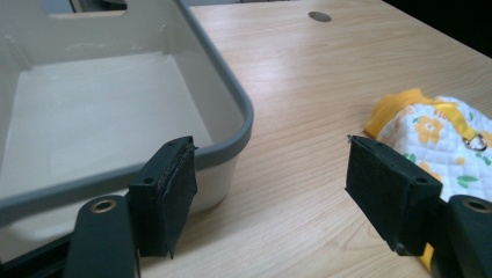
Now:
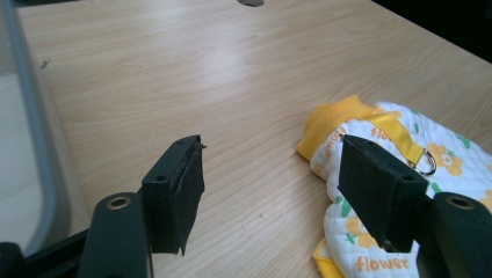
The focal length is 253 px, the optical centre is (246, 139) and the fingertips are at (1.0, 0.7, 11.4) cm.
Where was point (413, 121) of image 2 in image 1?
[469, 111]
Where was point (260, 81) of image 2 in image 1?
[331, 78]
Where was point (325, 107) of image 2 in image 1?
[392, 96]
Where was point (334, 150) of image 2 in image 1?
[403, 121]
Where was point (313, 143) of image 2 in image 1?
[382, 120]
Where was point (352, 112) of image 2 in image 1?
[417, 99]
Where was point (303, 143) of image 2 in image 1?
[371, 122]
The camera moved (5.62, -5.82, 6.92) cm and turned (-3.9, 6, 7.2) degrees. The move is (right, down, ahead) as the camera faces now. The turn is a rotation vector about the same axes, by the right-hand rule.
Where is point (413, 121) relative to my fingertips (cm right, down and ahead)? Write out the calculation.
In image 1: (469, 111)
Lens distortion: small
Without the rotation = (469, 111) rotated by (3.9, -6, -7.2) degrees = (422, 72)
Disparity in y = 72 − 121 = -49 px
Pixels from centre = 72 − 139 = -67 px
Depth = (focal length × move down − pixels from centre × move ahead) ÷ disparity = (253 × (-5.82) − (-67) × 6.92) ÷ (-49) = (-1472.46 − (-463.64)) ÷ (-49) = -1008.82 ÷ (-49) = 20.6 cm
Right of the camera ≈ 13.8 cm
Down from the camera ≈ -1.5 cm
From the fingertips = (right, down, depth) − fingertips = (13.8, -1.5, 20.6) − (1.0, 0.7, 11.4) = (12.8, -2.2, 9.2) cm
Between the fingers? no
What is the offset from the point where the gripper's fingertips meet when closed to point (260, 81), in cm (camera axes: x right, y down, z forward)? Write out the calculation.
In image 1: (331, 78)
Lens distortion: small
Without the rotation = (331, 78) rotated by (3.9, -6, -7.2) degrees = (295, 53)
Disparity in x = 295 − 260 = 35 px
Pixels from centre = 295 − 246 = 49 px
Depth = (focal length × move right − pixels from centre × move ahead) ÷ disparity = (253 × 5.62 − 49 × 6.92) ÷ 35 = (1421.86 − 339.08) ÷ 35 = 1082.78 ÷ 35 = 30.9 cm
Right of the camera = (x − centre x) × depth ÷ focal length = (260 − 246) × 30.9 ÷ 253 = 1.7 cm
Down from the camera = (y − centre y) × depth ÷ focal length = (81 − 139) × 30.9 ÷ 253 = -7.1 cm
From the fingertips = (right, down, depth) − fingertips = (1.7, -7.1, 30.9) − (1.0, 0.7, 11.4) = (0.7, -7.8, 19.5) cm
Between the fingers? no
